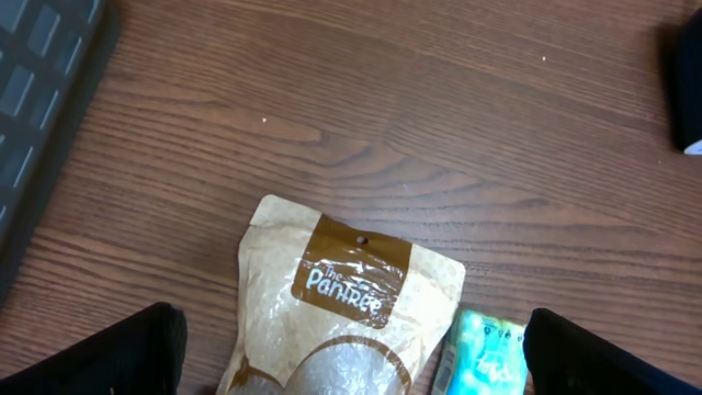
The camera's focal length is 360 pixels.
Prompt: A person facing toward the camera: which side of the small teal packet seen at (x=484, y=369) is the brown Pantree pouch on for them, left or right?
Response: right

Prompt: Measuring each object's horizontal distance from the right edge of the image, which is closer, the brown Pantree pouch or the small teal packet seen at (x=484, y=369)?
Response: the small teal packet

